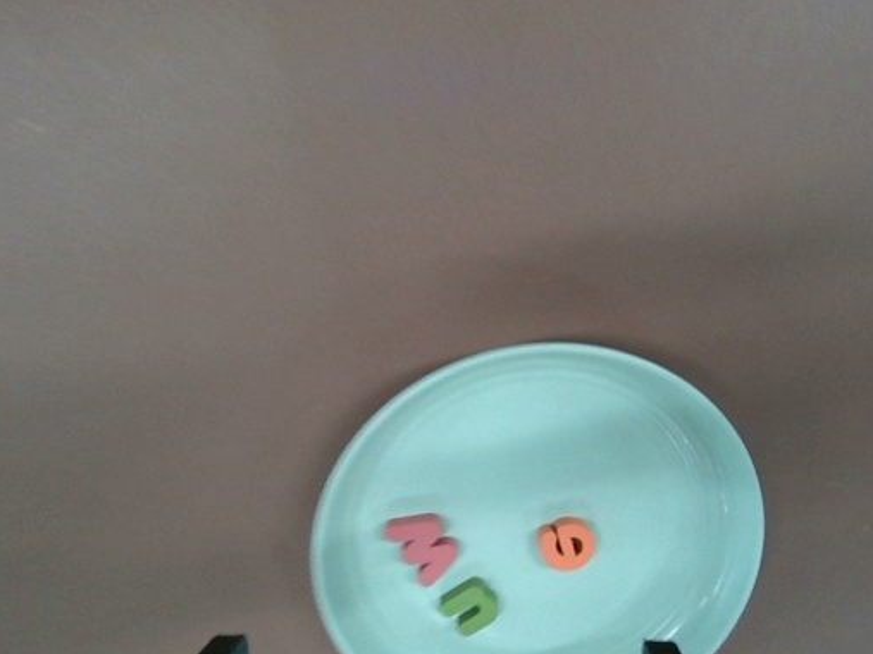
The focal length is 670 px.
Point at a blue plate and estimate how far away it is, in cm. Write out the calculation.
Pixel: (515, 439)
Endpoints: (312, 542), (761, 542)
Span in pixels = 761 − 312 = 449 px
Physical span ≈ 19.5 cm
Depth = focal length × physical span / span in pixels = 670 × 19.5 / 449 = 29.1 cm
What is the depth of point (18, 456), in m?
0.28
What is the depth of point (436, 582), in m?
0.31
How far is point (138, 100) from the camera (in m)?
0.24
